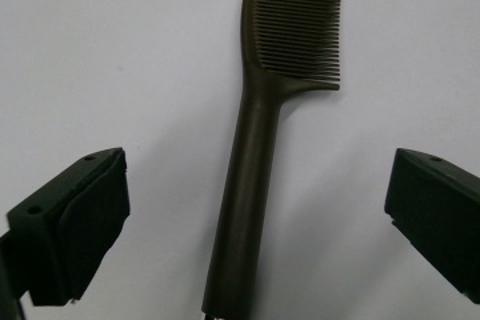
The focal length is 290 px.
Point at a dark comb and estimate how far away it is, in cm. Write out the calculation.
Position in the image: (296, 23)
Edge pixels: (256, 42), (338, 42)
Apparent size = 338 − 256 = 82 px
Actual size ≈ 4.2 cm
Depth = focal length × actual size ÷ apparent size = 290 × 4.2 ÷ 82 = 14.9 cm
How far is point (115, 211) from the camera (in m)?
0.088
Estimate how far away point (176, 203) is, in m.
0.138
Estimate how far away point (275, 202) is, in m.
0.133
